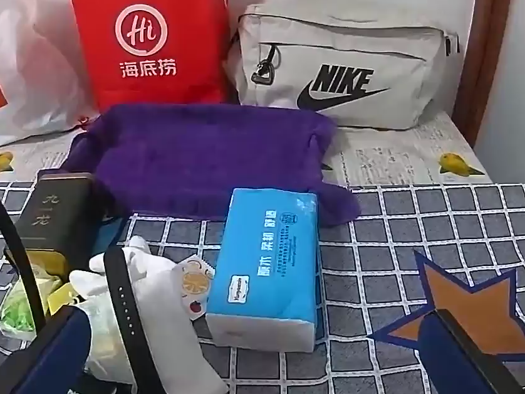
Is the measured width of the blue tissue pack below 10 centimetres?
[A] Yes
[B] No
Answer: [A] Yes
In the picture, would the red paper bag at (151, 12) be moved right or left to get to the blue tissue pack?
[A] left
[B] right
Answer: [B] right
In the camera's frame, what displacement brings the red paper bag at (151, 12) to where the purple towel at (165, 159) is? Give left/right, up/down and forward/back.
[A] right 3 centimetres, down 22 centimetres and forward 2 centimetres
[B] left 3 centimetres, down 22 centimetres and forward 2 centimetres
[C] left 3 centimetres, up 22 centimetres and forward 2 centimetres
[D] right 3 centimetres, up 22 centimetres and forward 2 centimetres
Answer: [A] right 3 centimetres, down 22 centimetres and forward 2 centimetres
